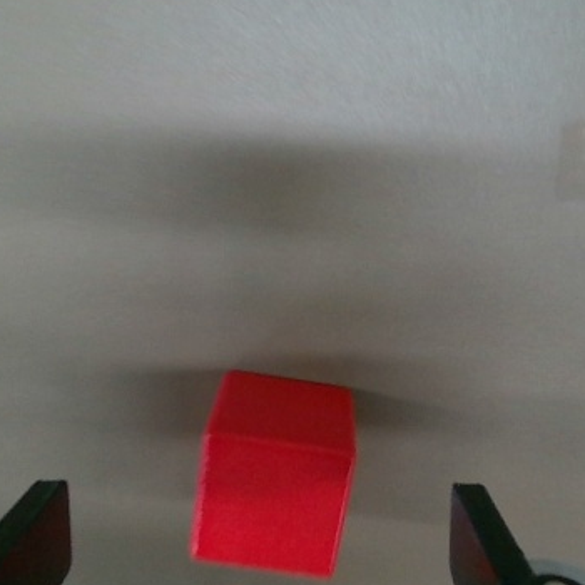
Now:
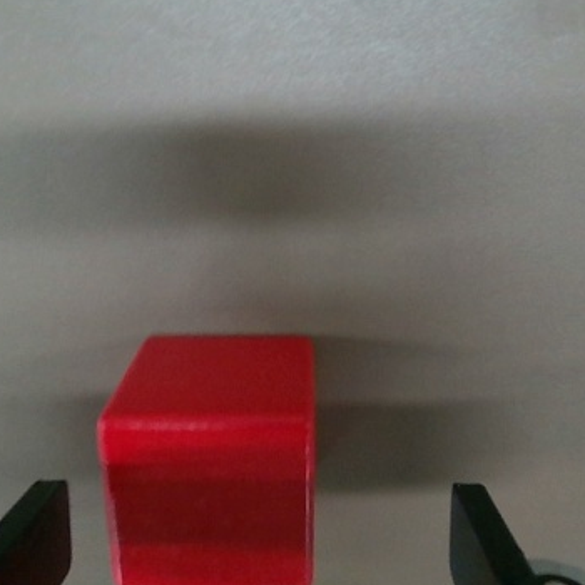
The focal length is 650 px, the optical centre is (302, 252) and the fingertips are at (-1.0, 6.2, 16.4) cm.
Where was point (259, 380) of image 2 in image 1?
[318, 413]
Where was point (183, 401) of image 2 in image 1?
[260, 427]
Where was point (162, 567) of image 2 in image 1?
[229, 546]
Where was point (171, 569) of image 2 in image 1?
[234, 548]
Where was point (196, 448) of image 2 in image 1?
[266, 463]
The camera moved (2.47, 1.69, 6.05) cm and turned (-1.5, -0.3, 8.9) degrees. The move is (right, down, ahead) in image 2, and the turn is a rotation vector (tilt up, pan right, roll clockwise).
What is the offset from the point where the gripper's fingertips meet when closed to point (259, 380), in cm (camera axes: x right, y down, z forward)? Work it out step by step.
Same point in image 1: (318, 413)
Lens distortion: small
Corrected for the turn = (318, 413) rotated by (1.5, 0.3, -8.9) degrees = (345, 391)
Shift in x = 345 - 259 = 86 px
Pixels from centre = 345 - 302 = 43 px
Depth = (focal length · move right - pixels from centre · move ahead) / shift = (650 · 2.47 - 43 · 6.05) / 86 = (1605.5 - 260.15) / 86 = 1345.35 / 86 = 15.6 cm
Right of the camera = (x - centre x) · depth / focal length = (259 - 302) · 15.6 / 650 = -1.0 cm
Down from the camera = (y - centre y) · depth / focal length = (380 - 252) · 15.6 / 650 = 3.1 cm
Offset = (right, down, depth) - fingertips = (-1.0, 3.1, 15.6) - (-1.0, 6.2, 16.4) = (0.0, -3.1, -0.8) cm
Between the fingers? no
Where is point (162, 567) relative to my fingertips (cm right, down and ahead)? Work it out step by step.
Same point in image 1: (229, 546)
Lens distortion: small
Corrected for the turn = (229, 546) rotated by (1.5, 0.3, -8.9) degrees = (278, 533)
Shift in x = 278 - 162 = 116 px
Pixels from centre = 278 - 302 = -24 px
Depth = (focal length · move right - pixels from centre · move ahead) / shift = (650 · 2.47 - (-24) · 6.05) / 116 = (1605.5 - (-145.2)) / 116 = 1750.7 / 116 = 15.1 cm
Right of the camera = (x - centre x) · depth / focal length = (162 - 302) · 15.1 / 650 = -3.3 cm
Down from the camera = (y - centre y) · depth / focal length = (567 - 252) · 15.1 / 650 = 7.3 cm
Offset = (right, down, depth) - fingertips = (-3.3, 7.3, 15.1) - (-1.0, 6.2, 16.4) = (-2.3, 1.1, -1.3) cm
Between the fingers? maybe
